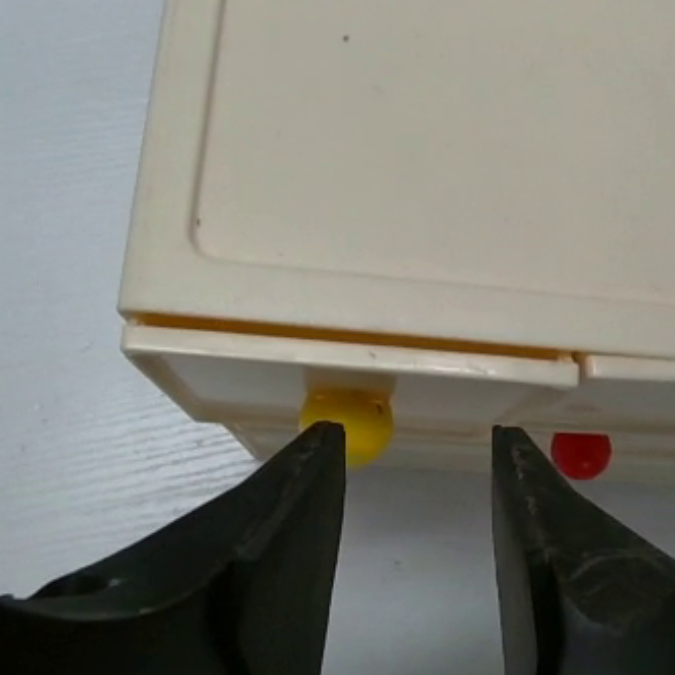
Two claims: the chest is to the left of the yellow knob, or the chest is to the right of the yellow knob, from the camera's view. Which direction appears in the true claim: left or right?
Right
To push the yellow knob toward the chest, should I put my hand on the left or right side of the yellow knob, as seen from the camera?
Left
